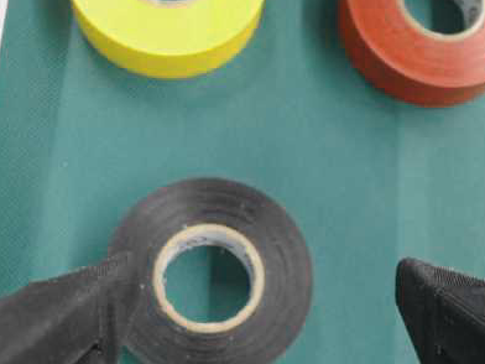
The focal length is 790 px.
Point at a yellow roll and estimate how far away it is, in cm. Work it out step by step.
Location: (151, 36)
Edges: (76, 13), (259, 13)
Apparent size = 259 - 76 = 183 px
True size ≈ 6.5 cm
Depth = focal length · true size / apparent size = 790 · 6.5 / 183 = 28.1 cm
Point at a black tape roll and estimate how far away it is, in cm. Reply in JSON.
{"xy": [201, 212], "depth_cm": 26.2}
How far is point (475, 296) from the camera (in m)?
0.13
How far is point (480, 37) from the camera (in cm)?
29.2
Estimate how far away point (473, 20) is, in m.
0.30
